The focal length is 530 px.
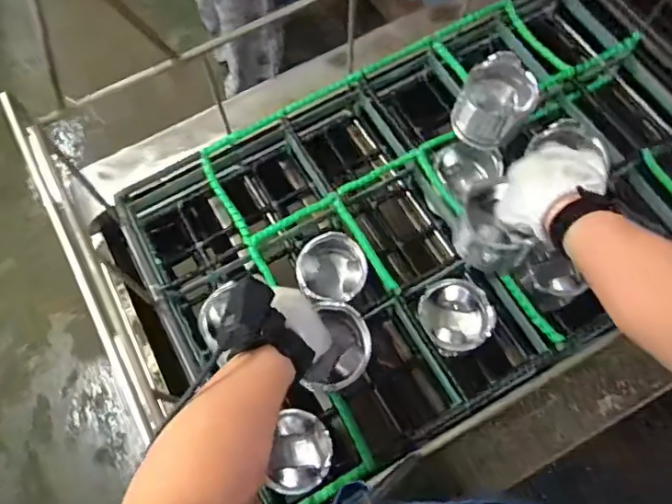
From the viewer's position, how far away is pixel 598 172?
56.8cm

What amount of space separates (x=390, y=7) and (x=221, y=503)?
140.6 centimetres

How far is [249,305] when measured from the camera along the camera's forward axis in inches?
17.26

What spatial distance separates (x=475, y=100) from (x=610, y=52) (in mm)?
365

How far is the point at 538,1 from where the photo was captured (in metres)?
0.96

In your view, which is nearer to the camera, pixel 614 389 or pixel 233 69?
pixel 614 389

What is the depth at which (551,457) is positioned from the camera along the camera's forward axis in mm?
656

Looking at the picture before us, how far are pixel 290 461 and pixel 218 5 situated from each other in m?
1.06

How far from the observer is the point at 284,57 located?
1.47 m

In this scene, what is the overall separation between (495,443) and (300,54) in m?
1.14

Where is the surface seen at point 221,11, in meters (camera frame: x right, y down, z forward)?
(-0.278, -0.578, 1.248)

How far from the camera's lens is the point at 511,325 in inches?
28.90

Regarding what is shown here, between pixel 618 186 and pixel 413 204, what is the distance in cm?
30.1

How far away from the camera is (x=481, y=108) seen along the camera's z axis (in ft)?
2.23

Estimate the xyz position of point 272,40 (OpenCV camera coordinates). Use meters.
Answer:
(-0.173, -0.574, 1.414)

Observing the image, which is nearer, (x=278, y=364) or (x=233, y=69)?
(x=278, y=364)

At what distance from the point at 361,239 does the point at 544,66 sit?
41.9 cm

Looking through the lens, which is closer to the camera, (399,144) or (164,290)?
(164,290)

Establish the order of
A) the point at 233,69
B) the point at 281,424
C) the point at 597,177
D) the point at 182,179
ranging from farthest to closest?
the point at 233,69 > the point at 182,179 > the point at 281,424 > the point at 597,177

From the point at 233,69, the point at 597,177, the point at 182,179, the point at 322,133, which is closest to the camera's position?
the point at 597,177

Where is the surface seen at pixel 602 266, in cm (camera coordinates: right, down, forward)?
(23.3, 1.3, 47.7)

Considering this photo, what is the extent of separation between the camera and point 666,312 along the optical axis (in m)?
0.43

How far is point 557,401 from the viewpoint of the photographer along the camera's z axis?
683 millimetres
